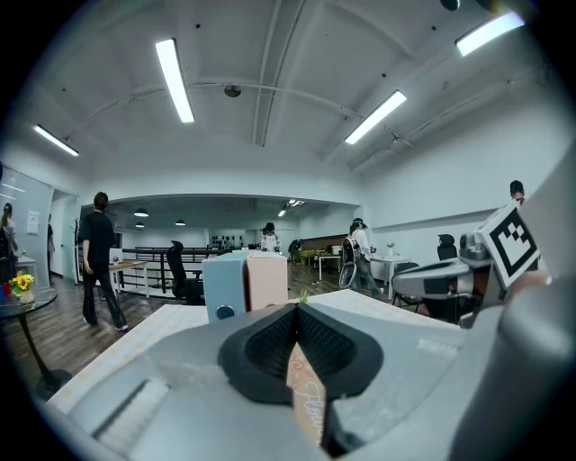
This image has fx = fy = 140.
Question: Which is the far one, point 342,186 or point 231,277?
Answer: Point 342,186.

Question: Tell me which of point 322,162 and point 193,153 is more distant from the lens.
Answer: Point 322,162.

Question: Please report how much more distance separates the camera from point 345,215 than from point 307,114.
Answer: Around 2.19 meters.

